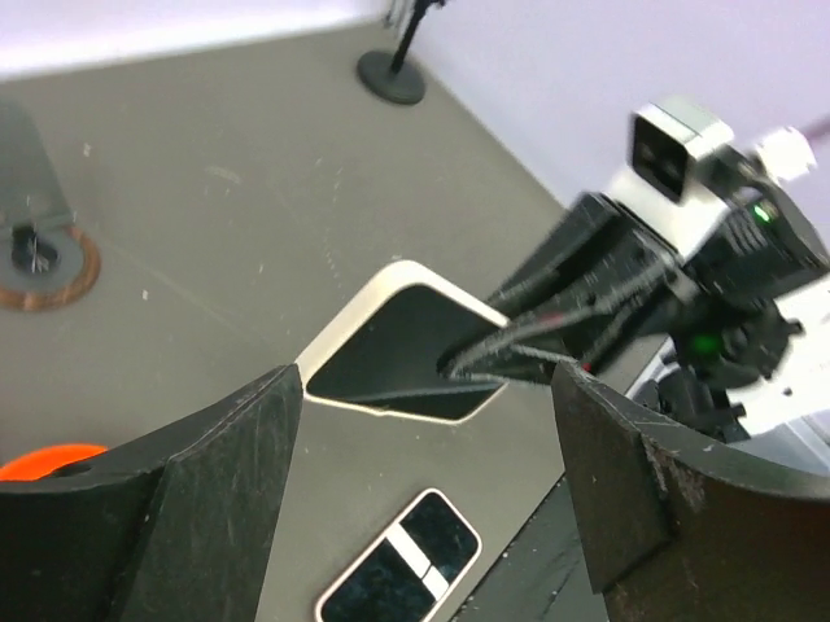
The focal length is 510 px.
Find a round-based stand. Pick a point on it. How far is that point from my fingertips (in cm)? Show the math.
Where the fingertips would meet: at (424, 377), depth ~ 14.9 cm
Round-based stand: at (405, 87), depth ~ 77.8 cm
Ahead = object depth - fingertip depth = 77.8 - 14.9 = 62.9 cm
Right of the fingertips ~ -2.6 cm
Down from the fingertips ~ -36.6 cm
Distance = sqrt(ahead**2 + right**2 + down**2) = sqrt(62.9**2 + (-2.6)**2 + (-36.6)**2) = 72.8 cm
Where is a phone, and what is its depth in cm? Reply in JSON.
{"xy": [410, 569], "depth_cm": 43.2}
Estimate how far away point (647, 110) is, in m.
0.24
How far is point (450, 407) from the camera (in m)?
0.29
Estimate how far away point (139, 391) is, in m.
0.43
